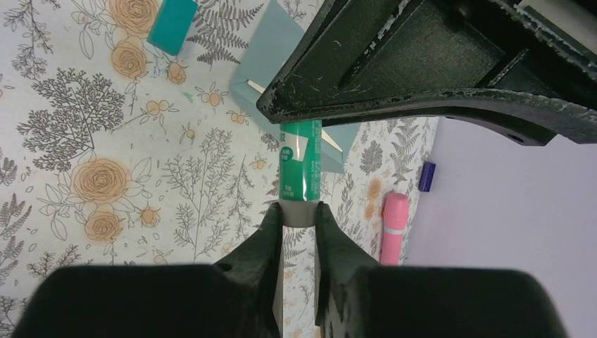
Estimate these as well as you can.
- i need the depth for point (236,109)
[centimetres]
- Point (236,109) sits 33.1 centimetres from the camera.
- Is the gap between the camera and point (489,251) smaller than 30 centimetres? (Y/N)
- N
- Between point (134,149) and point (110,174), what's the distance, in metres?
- distance from point (134,149) to point (110,174) is roughly 0.029 metres
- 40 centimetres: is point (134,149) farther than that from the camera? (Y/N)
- N
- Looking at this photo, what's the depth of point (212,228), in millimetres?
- The depth of point (212,228) is 343 millimetres.
